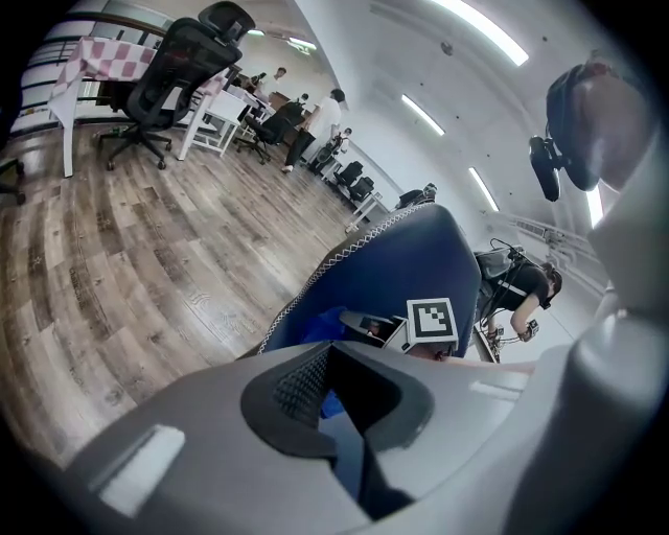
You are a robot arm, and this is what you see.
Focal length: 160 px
the spot at (303,233) distance from lens	1.64 m
the spot at (182,277) depth (from camera)	0.57 m
camera-to-spot at (375,191) distance	4.71 m
d(the spot at (182,277), the spot at (435,141))	5.96 m
the spot at (303,233) → the spot at (375,191) length	4.06 m
